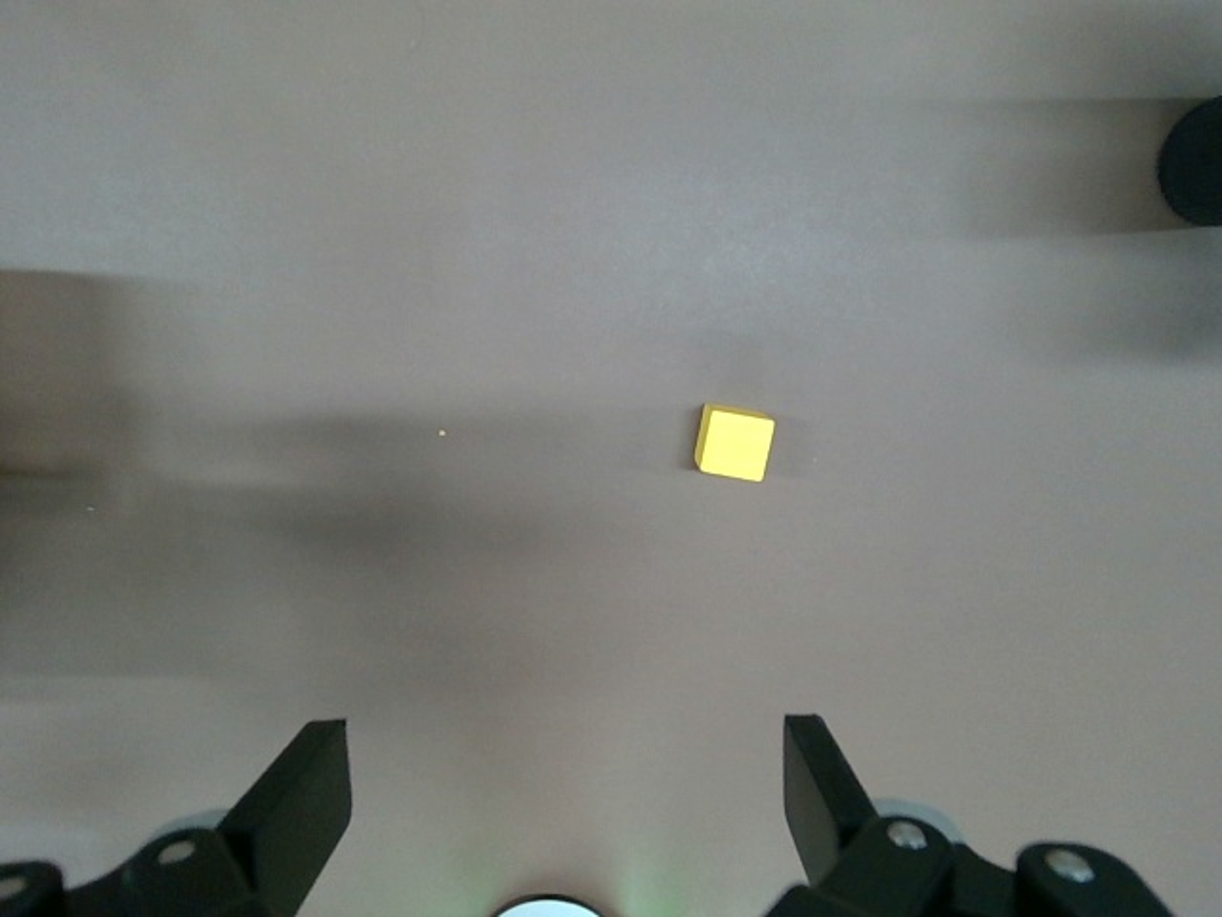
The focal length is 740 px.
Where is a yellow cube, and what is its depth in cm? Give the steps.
Pixel: (736, 434)
Edges: (727, 477), (741, 409)
Apparent size = √((741 - 727)² + (477 - 409)²) = 69 px
Physical size ≈ 5.3 cm
Distance = focal length × physical size / apparent size = 740 × 5.3 / 69 = 56.8 cm
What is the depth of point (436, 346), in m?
0.601
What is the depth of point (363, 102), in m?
0.564
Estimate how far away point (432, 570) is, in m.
0.639
